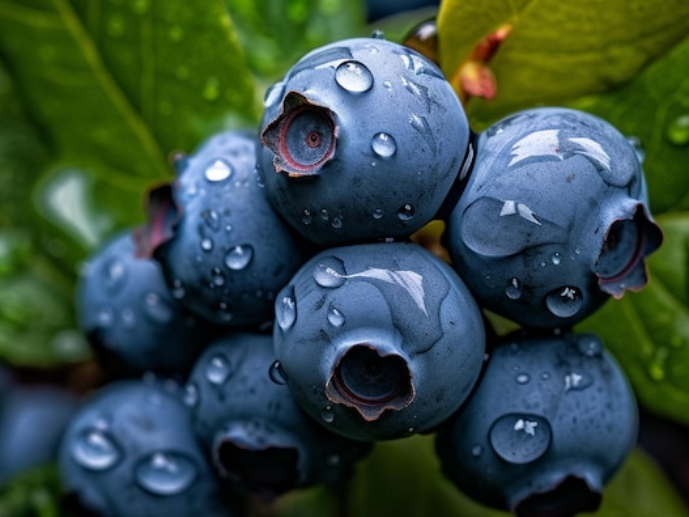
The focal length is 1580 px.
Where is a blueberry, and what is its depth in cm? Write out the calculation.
Pixel: (552, 217)
Edge pixels: (523, 325), (581, 113)
Span in pixels = √((581 - 523)² + (325 - 113)²) = 220 px
Actual span ≈ 1.4 cm
Distance = focal length · actual span / span in pixels = 1580 · 1.4 / 220 = 10.1 cm
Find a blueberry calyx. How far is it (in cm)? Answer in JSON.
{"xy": [628, 253], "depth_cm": 10.4}
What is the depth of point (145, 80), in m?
0.136
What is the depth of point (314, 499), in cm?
14.7
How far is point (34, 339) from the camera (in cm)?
14.9
